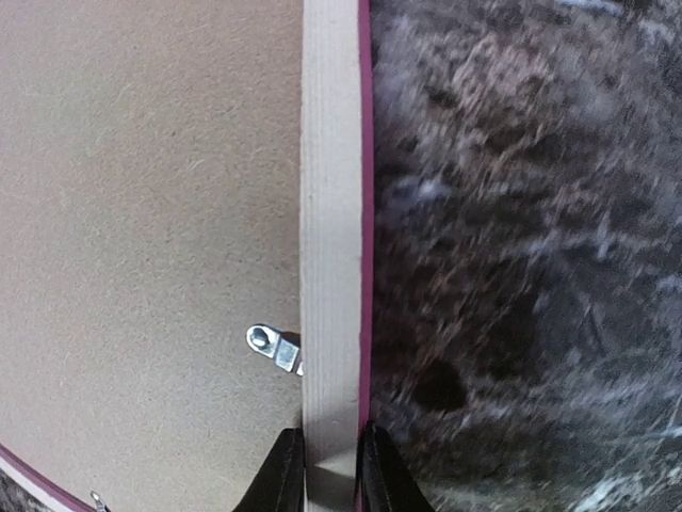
depth order pixel (180,60) vs pixel (643,214) - farther: Pixel (180,60)
range to pixel (456,389): 9.5 centimetres
distance from camera to pixel (206,257): 10.2 centimetres
camera depth of pixel (384,312): 9.9 centimetres
line length pixel (643,214) to pixel (206,257): 12.9 centimetres
